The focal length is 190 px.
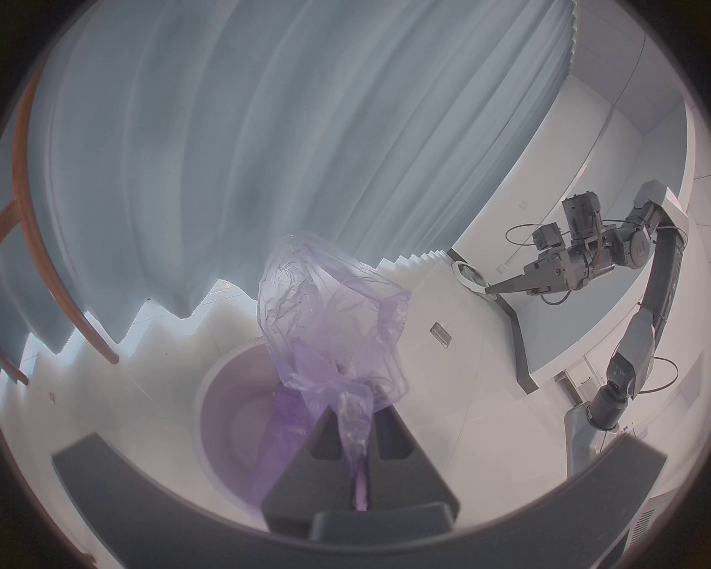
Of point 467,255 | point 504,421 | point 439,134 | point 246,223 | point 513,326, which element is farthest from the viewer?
point 467,255

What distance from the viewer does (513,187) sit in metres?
1.43

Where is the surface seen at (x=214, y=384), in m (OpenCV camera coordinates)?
(-0.159, 0.112, 0.172)

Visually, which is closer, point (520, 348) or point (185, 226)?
point (185, 226)

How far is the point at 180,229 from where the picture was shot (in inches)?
9.47

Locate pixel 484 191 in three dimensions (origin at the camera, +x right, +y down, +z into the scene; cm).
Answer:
(108.3, -78.6, 132.4)

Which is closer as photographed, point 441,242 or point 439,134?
point 439,134

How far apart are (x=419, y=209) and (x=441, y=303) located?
0.60 metres

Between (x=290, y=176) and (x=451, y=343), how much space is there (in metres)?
0.97

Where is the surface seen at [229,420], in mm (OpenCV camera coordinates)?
(-242, 261, 282)

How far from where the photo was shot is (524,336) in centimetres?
124.7

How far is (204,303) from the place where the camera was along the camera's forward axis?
0.46m

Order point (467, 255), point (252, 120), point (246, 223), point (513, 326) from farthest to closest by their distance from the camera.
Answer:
point (467, 255) > point (513, 326) > point (246, 223) > point (252, 120)

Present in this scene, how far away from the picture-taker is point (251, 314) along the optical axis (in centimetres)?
51.5

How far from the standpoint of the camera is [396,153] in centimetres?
47.4

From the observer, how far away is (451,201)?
39.10 inches

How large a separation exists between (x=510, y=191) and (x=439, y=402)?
6.663ft

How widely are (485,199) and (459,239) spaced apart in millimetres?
506

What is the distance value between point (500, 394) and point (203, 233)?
133.0cm

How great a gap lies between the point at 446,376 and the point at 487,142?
44.36 inches

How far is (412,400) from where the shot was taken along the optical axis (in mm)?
558

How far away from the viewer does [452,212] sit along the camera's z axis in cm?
114.8
